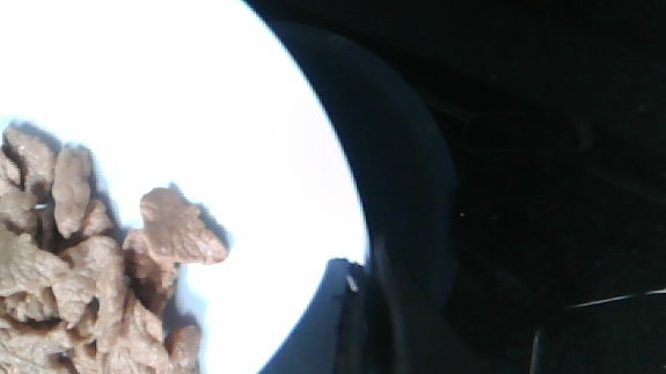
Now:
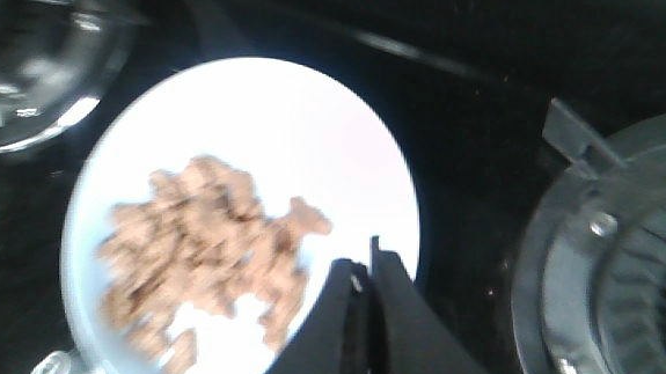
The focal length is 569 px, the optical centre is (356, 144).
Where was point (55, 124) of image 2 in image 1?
out of view
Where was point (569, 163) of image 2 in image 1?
out of view
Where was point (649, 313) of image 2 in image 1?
out of view
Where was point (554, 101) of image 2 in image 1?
out of view
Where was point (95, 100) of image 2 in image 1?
out of view
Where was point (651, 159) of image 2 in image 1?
out of view
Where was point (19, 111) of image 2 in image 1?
out of view
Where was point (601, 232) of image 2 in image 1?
out of view
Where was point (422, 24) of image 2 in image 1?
out of view
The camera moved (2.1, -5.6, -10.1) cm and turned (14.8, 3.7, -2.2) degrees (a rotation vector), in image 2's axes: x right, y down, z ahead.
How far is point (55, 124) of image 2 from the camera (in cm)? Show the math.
In image 1: out of view, so can't triangulate
Depth ~ 34.9 cm
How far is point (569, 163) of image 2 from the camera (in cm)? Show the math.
In image 1: out of view, so can't triangulate
Depth ~ 27.9 cm
